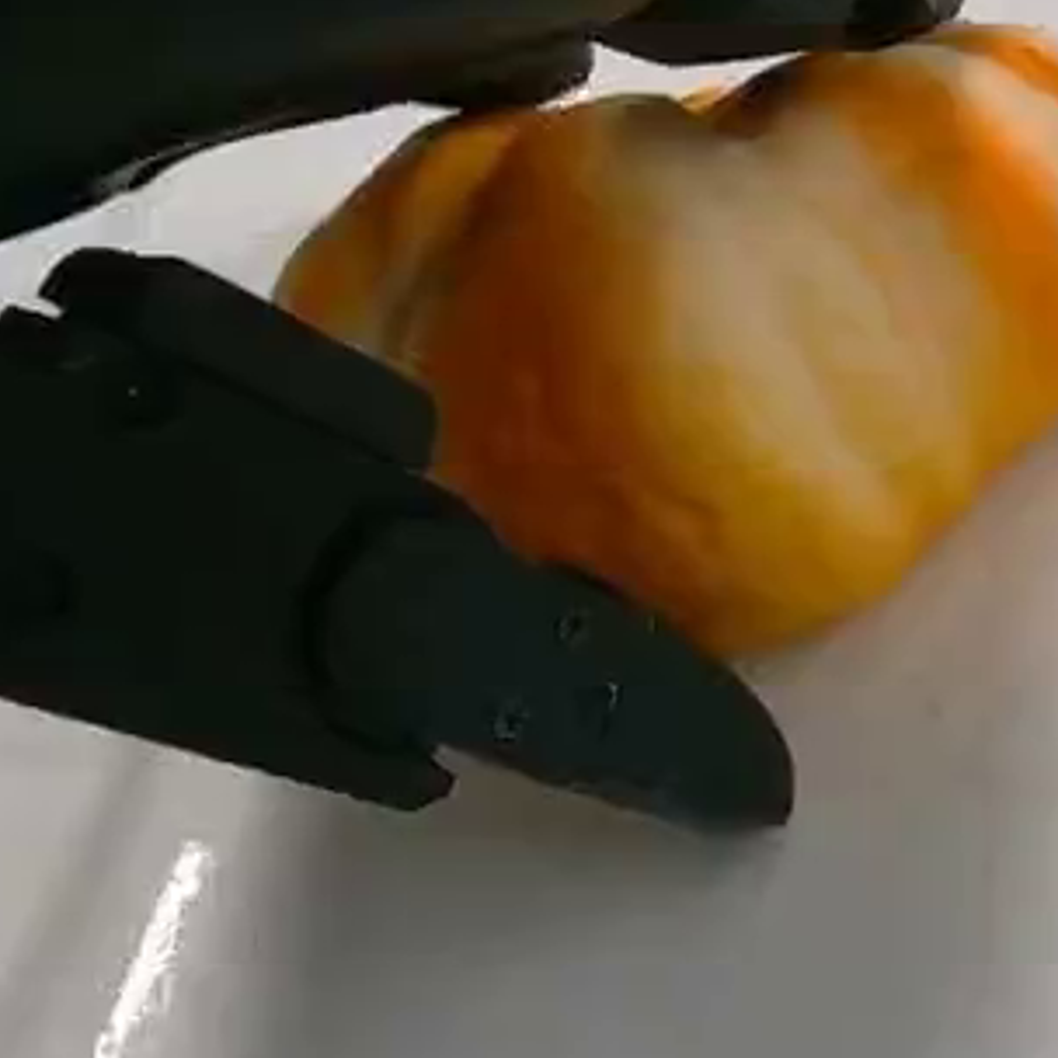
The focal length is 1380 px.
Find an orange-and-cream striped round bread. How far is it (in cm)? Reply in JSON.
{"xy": [736, 335], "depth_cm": 12.9}
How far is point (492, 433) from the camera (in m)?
0.13
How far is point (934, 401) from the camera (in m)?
0.14
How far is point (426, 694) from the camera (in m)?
0.09
